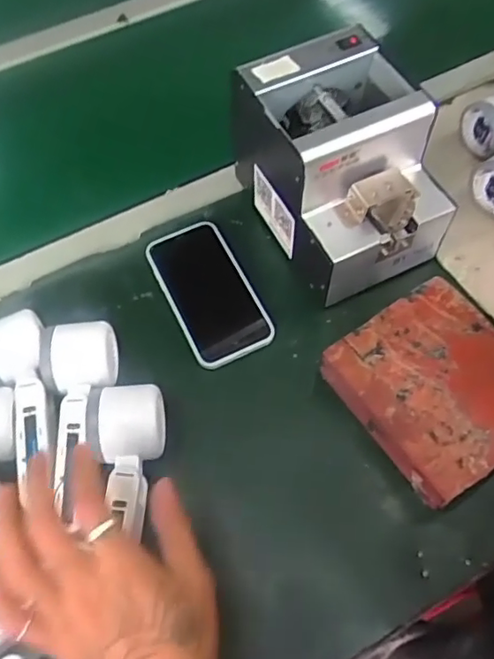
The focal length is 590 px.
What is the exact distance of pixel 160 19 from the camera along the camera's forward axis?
2.517ft

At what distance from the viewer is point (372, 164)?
47.9 centimetres

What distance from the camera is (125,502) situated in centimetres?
42.4

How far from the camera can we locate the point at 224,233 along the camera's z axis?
1.879 feet

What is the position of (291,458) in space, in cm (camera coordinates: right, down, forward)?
(3.5, 10.3, 47.6)

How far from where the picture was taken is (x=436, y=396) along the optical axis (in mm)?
457

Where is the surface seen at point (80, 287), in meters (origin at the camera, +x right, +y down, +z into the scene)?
(-0.154, -0.039, 0.539)

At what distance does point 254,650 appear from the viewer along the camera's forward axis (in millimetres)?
418

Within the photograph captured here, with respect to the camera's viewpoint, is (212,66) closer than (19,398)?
No

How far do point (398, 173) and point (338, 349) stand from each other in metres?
0.157

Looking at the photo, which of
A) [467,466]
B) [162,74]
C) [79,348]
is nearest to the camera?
[467,466]

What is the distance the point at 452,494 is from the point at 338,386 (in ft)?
0.388

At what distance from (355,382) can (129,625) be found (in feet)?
0.776

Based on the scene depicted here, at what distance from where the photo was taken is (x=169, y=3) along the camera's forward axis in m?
0.756

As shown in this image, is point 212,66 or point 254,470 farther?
point 212,66

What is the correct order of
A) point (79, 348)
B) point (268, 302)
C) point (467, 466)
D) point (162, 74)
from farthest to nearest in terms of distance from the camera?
point (162, 74) → point (268, 302) → point (79, 348) → point (467, 466)

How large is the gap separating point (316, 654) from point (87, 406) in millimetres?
240

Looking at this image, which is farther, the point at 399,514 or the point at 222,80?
the point at 222,80

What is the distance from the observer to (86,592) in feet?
1.076

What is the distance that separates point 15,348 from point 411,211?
0.344 m

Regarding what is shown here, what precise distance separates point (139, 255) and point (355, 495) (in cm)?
29.1

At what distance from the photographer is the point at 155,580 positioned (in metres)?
0.337

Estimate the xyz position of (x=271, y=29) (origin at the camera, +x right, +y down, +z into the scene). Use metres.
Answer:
(0.040, -0.484, 0.922)
